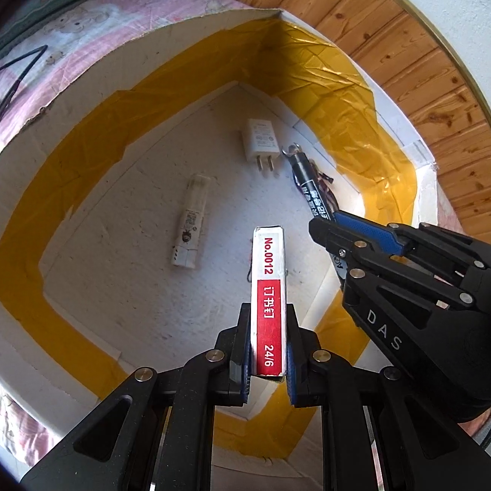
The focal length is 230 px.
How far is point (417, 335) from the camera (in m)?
0.062
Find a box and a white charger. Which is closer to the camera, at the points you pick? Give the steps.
Box: pixel (267, 326), depth ≈ 9.1 cm
White charger: pixel (261, 144), depth ≈ 20.8 cm
Comparison: 9.1 < 20.8
Closer to the camera: box
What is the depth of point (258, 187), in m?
0.221
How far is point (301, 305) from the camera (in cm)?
22.2
